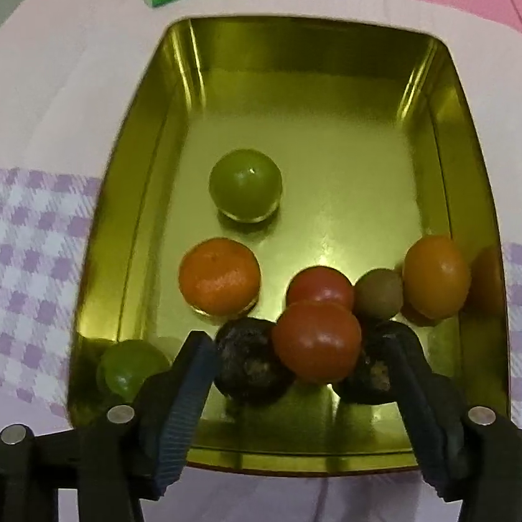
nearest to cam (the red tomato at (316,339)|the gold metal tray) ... The red tomato.
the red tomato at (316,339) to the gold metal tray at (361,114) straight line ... 15.6 centimeters.
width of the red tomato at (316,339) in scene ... 3.4 centimeters.
